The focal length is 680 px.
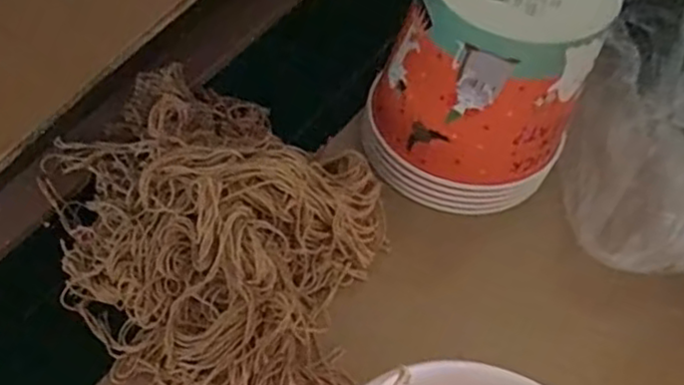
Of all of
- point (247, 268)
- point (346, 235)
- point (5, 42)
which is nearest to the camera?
point (247, 268)

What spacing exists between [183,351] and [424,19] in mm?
290

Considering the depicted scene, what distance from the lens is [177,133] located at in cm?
52.0

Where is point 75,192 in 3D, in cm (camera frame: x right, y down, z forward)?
(-22.3, -0.1, 54.5)

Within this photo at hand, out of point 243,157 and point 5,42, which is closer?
point 243,157

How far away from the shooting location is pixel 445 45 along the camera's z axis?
506mm

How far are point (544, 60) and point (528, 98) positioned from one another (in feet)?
0.099

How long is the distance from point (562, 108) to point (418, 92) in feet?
0.336

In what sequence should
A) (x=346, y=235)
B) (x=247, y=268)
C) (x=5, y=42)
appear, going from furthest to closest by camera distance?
(x=5, y=42)
(x=346, y=235)
(x=247, y=268)

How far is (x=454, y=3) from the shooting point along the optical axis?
496 mm

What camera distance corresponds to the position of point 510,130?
0.533 metres

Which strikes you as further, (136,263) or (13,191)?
(13,191)

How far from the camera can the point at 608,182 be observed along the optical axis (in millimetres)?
607

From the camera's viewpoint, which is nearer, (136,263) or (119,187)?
(136,263)

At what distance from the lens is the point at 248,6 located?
2.289 feet

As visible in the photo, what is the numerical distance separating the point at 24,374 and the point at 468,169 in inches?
15.87

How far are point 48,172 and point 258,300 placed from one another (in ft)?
0.729

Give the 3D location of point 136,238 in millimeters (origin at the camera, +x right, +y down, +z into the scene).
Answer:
(-150, 33, 480)

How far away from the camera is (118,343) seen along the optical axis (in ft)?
1.590

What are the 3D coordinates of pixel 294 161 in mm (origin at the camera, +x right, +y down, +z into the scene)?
(-37, -23, 517)

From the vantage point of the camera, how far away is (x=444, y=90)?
52.3cm

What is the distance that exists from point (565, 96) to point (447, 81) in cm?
8.2

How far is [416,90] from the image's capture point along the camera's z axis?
21.25 inches
